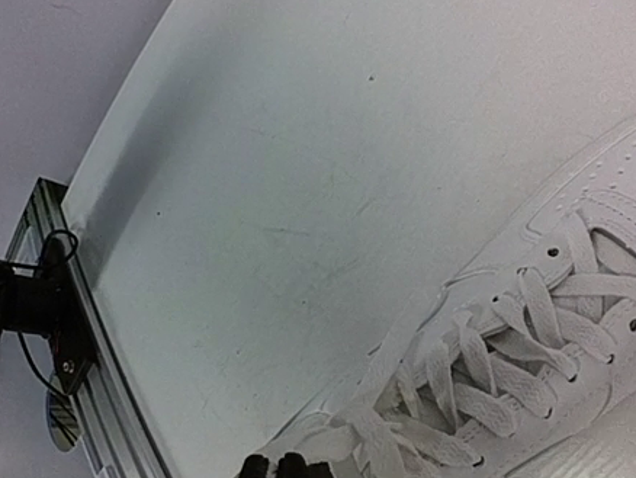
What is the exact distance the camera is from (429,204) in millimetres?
274

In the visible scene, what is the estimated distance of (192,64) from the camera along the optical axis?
46.2cm

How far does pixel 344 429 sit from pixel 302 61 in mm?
293

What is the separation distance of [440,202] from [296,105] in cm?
14.2

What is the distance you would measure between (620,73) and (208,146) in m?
0.319

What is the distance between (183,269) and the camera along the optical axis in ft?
1.317

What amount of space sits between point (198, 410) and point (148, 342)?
3.49 inches

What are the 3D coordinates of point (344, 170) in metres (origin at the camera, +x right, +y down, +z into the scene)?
(0.017, -0.043, 0.316)

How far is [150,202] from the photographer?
45.5 centimetres

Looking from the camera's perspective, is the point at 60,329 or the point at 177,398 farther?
the point at 60,329

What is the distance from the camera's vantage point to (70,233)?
0.553 metres

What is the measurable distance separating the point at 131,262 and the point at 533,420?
405mm

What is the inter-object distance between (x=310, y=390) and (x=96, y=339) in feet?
0.856

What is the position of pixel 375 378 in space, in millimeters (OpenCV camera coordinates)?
(18, 42, 148)

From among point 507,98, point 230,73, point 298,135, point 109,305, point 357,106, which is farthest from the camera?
point 109,305

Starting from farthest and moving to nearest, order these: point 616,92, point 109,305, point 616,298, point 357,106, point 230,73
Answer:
point 109,305
point 230,73
point 357,106
point 616,92
point 616,298

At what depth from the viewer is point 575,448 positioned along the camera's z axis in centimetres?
19.7

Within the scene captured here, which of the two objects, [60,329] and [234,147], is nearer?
[234,147]

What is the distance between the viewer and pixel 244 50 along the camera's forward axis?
0.411 meters

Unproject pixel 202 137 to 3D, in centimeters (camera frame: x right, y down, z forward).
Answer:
(-10.0, -8.9, 42.3)

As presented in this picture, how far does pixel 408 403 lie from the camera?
14.3 centimetres

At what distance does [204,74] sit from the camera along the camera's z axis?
44.4 centimetres

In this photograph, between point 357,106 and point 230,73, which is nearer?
point 357,106
